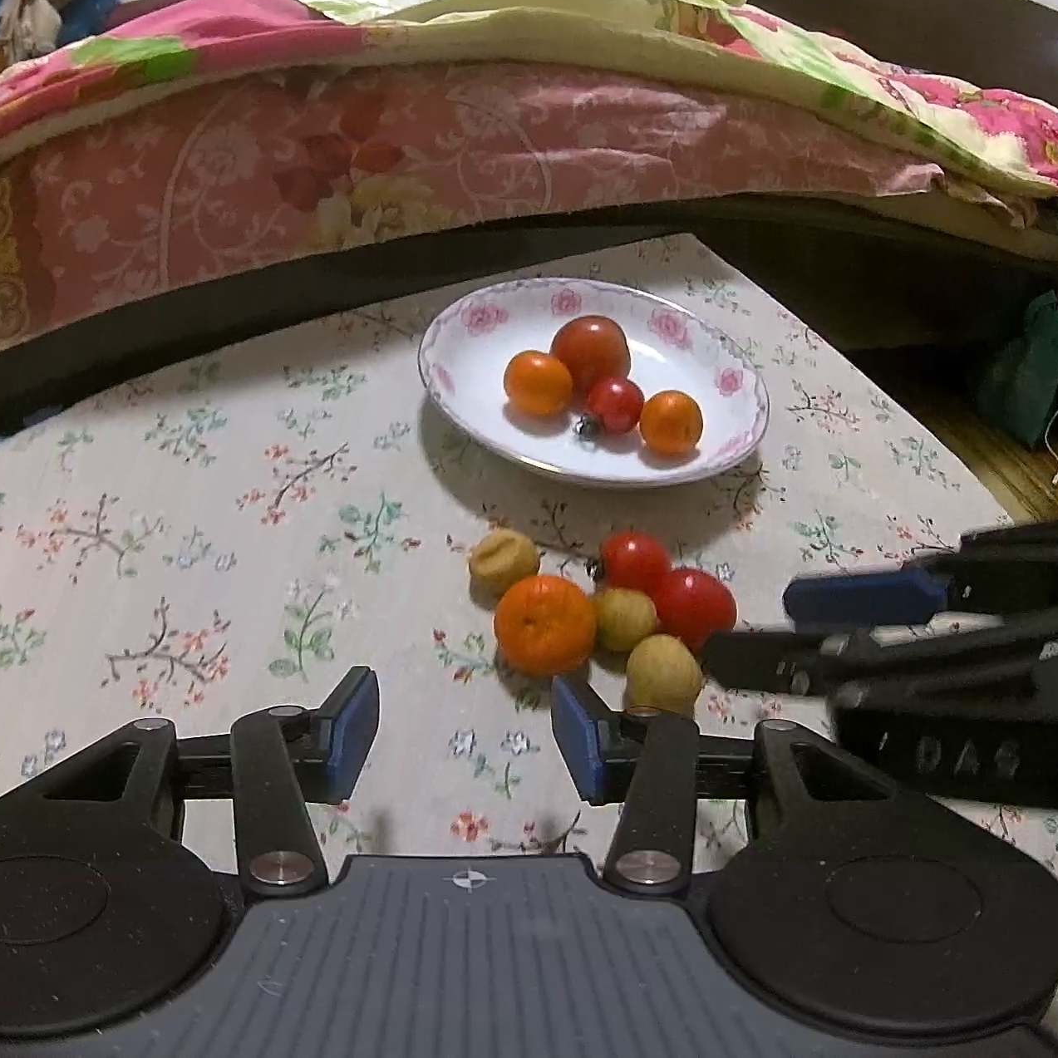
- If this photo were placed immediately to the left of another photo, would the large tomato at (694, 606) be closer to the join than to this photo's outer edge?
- Yes
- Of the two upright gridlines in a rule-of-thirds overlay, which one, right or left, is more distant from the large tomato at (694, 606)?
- Left
